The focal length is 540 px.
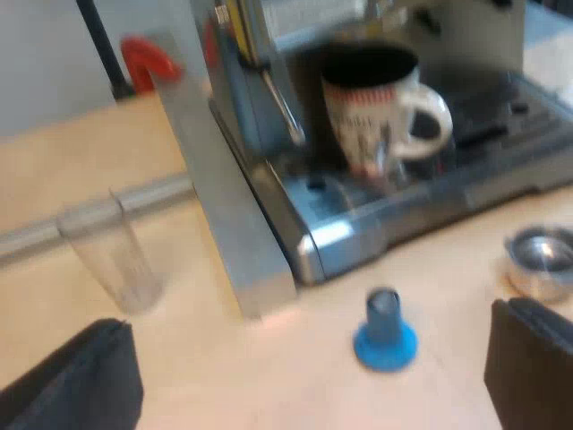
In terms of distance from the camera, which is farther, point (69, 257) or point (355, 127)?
point (69, 257)

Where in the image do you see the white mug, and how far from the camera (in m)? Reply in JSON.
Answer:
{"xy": [372, 112], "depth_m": 0.441}

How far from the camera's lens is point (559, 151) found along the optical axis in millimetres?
498

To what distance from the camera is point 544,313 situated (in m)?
0.106

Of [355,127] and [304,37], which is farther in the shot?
[355,127]

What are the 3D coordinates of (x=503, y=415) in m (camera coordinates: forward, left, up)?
(0.110, -0.042, -0.037)

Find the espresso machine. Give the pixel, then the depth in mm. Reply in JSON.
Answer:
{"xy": [242, 224], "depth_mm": 497}

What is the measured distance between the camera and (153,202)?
0.586 metres

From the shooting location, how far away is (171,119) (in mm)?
644

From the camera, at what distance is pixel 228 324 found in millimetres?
479

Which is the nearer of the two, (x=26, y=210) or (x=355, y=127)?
(x=355, y=127)

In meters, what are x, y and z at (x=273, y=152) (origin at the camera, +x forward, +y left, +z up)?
(0.540, 0.020, 0.076)

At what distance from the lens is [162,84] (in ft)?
2.322

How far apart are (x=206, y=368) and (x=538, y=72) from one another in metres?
0.478

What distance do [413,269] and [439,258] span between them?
27 millimetres

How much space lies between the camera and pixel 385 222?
0.474m

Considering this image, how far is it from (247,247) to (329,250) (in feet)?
0.234

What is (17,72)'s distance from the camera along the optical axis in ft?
3.611

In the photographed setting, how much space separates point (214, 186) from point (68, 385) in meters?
0.455
